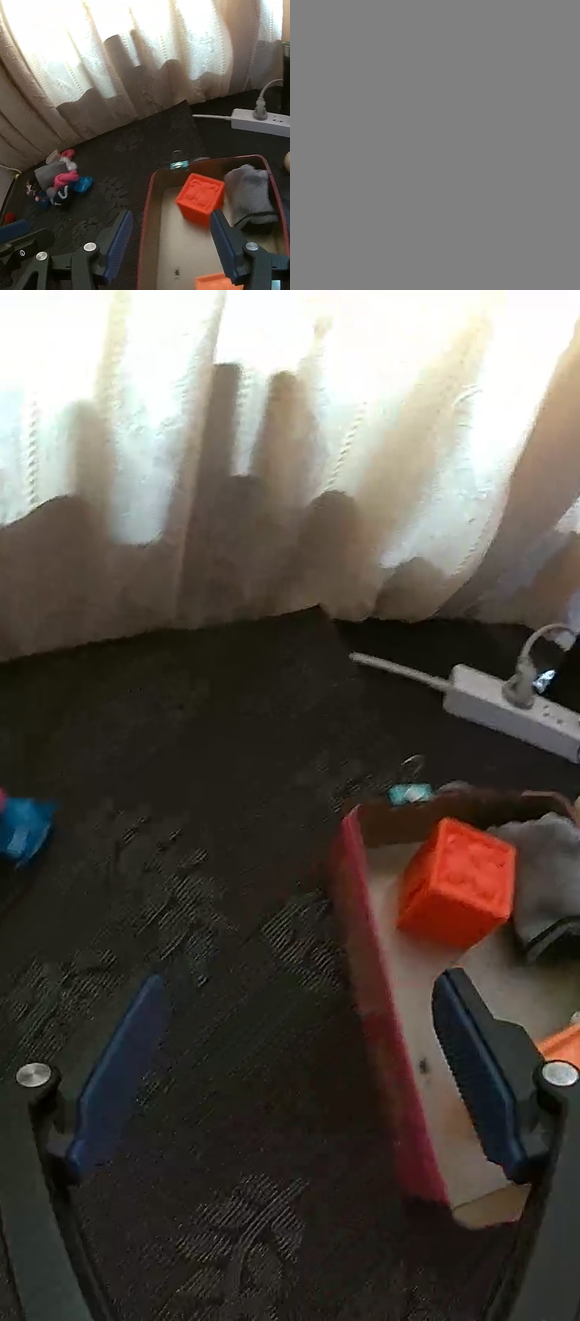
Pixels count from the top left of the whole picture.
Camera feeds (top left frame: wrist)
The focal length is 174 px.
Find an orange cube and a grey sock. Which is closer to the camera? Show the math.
Orange cube: pixel (199, 198), depth ≈ 22.5 cm
Grey sock: pixel (250, 195), depth ≈ 20.3 cm
Compare the depths: 20.3 < 22.5
Closer: grey sock
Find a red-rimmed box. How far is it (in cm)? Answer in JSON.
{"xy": [145, 218], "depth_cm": 22.3}
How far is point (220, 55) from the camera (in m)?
0.315
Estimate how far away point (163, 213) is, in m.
0.282
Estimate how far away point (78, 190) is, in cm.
36.2
